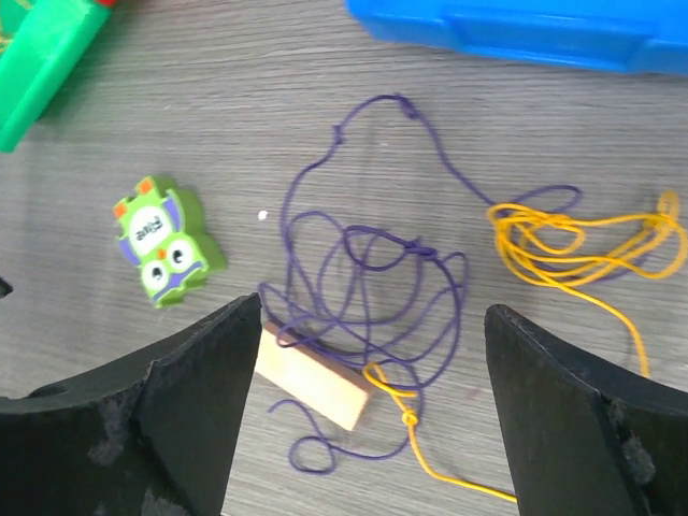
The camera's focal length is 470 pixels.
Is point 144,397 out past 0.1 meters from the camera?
No
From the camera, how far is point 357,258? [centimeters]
Approximately 25.0 centimeters.
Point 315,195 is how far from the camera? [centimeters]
Depth: 25.8 centimeters.
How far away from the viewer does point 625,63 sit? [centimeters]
Its depth is about 17.0 centimeters.
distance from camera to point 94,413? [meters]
I'd say 0.067 meters.
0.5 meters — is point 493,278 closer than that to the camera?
Yes
